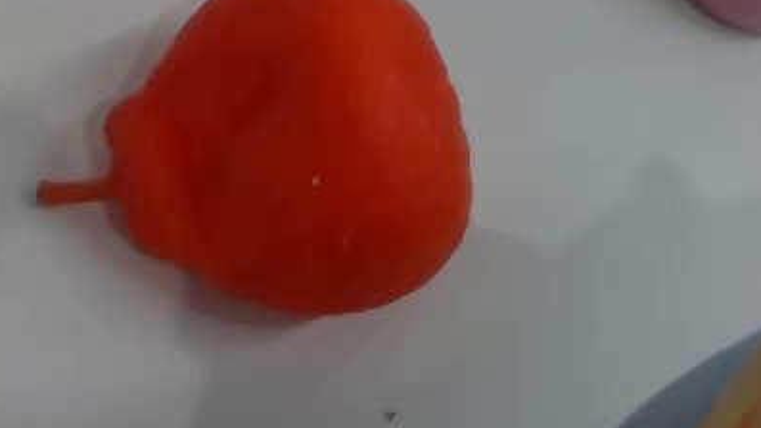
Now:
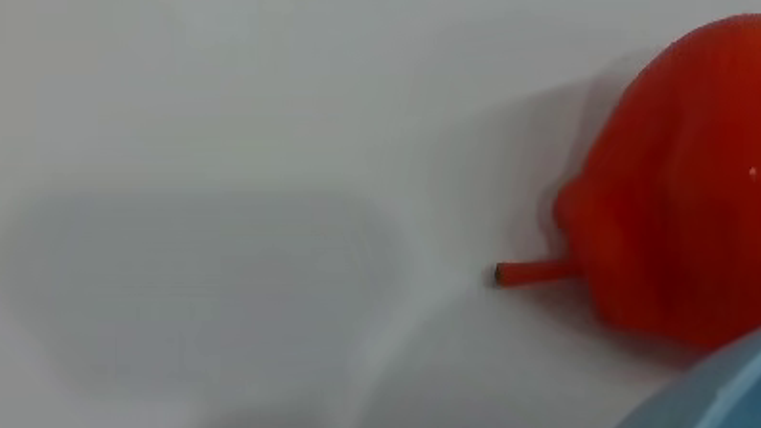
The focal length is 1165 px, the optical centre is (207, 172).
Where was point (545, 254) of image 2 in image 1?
[91, 172]
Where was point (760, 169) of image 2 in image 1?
[276, 78]
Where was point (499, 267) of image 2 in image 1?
[41, 185]
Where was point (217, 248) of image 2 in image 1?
out of view
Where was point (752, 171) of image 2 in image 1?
[269, 81]
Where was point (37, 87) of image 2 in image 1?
out of view
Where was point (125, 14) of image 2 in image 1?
out of view
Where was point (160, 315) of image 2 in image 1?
out of view
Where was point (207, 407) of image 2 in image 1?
out of view
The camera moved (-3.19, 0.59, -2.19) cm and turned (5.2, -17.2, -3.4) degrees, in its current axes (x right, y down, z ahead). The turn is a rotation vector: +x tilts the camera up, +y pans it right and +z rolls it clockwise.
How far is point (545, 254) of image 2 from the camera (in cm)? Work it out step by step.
In image 1: (91, 172)
Lens distortion: small
With the camera's turn undone = (91, 172) rotated by (-5.2, 17.2, 3.4) degrees = (442, 283)
Parallax in x = 442 − 545 = -103 px
Pixels from centre = 442 − 207 = 235 px
Depth = (focal length × move right − pixels from centre × move ahead) / parallax = (1165 × (-3.19) − 235 × (-2.19)) / (-103) = (-3716.35 − (-514.65)) / (-103) = -3201.7 / (-103) = 31.1 cm
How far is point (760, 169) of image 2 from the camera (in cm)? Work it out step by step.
In image 1: (276, 78)
Lens distortion: too large to triangulate
Depth ≈ 25.8 cm
